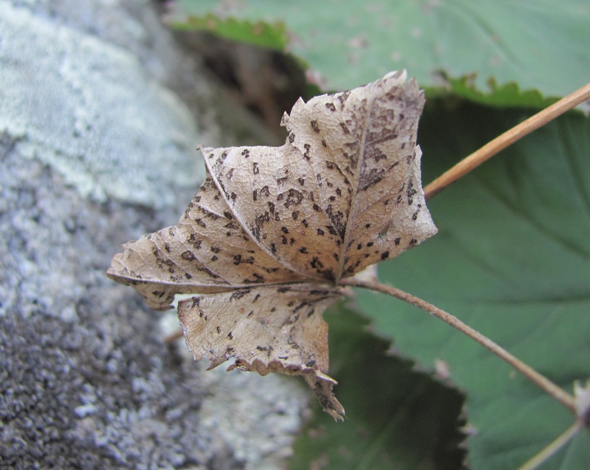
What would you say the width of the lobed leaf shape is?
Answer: Maybe 3.9 centimeters.
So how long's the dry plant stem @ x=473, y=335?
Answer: It comes to about 3.6 centimeters.
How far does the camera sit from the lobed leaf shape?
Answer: It's roughly 8.8 centimeters from the lens.
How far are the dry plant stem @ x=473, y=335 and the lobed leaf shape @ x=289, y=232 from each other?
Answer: approx 2.8 centimeters
